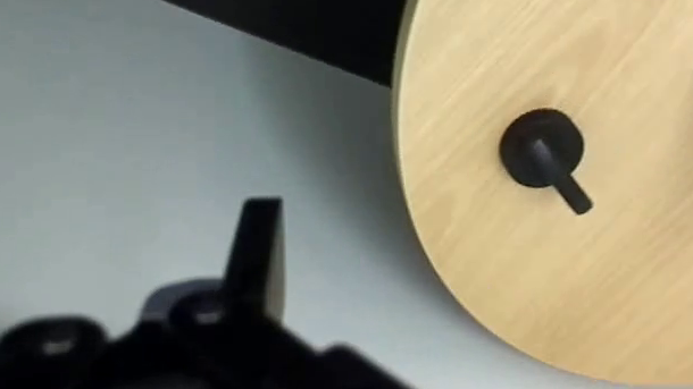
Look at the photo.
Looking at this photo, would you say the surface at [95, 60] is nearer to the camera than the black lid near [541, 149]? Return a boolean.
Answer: false
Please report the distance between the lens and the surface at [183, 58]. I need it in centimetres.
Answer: 111.8 cm
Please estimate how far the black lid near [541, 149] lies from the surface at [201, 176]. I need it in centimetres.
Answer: 39.1 cm
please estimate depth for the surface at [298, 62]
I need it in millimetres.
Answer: 1309 mm
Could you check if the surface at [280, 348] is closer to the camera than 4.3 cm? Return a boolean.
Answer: false
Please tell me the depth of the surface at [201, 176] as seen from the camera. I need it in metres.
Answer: 0.896 m
